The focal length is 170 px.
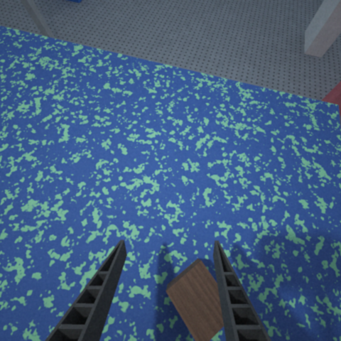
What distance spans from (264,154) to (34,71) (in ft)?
1.20

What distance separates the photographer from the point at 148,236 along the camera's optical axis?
7.42 inches

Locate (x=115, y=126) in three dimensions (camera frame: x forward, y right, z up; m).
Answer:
(0.245, -0.073, 0.059)

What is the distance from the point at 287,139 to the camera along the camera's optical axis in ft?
0.75

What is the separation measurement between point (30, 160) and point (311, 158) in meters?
0.36

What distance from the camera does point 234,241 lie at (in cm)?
18.2

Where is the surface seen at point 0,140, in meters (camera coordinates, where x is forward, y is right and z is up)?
(0.243, -0.214, 0.038)

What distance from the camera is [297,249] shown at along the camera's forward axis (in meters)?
0.17

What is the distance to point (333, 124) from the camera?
23.4 cm

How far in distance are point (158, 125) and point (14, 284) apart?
0.22m

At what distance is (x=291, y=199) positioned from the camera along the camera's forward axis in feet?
0.64

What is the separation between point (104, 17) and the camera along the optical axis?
1.47 meters

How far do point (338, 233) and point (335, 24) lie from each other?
1619 mm

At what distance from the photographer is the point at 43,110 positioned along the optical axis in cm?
25.9

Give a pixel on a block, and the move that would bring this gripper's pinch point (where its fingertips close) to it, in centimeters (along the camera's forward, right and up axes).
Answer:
[197,300], offset (1.2, 2.2, -5.0)
